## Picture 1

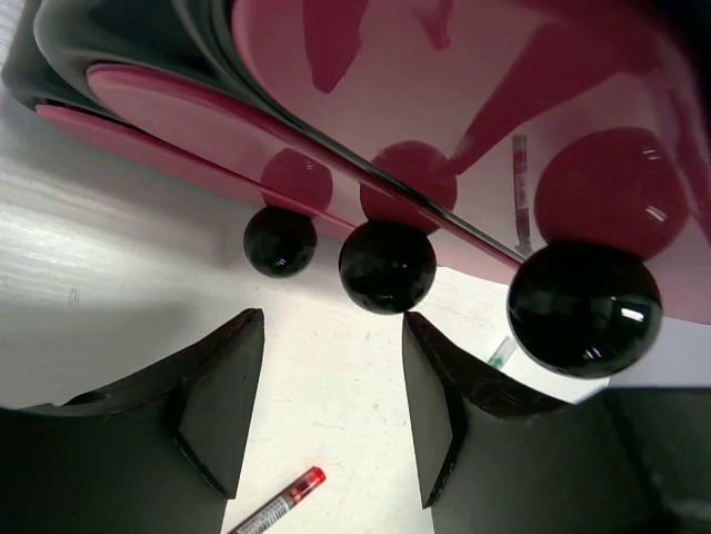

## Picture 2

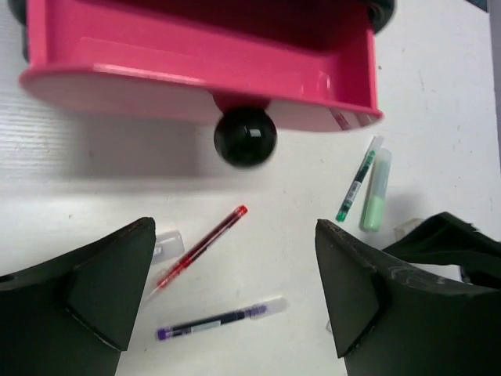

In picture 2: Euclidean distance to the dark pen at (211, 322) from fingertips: 18 cm
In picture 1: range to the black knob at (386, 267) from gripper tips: 3 cm
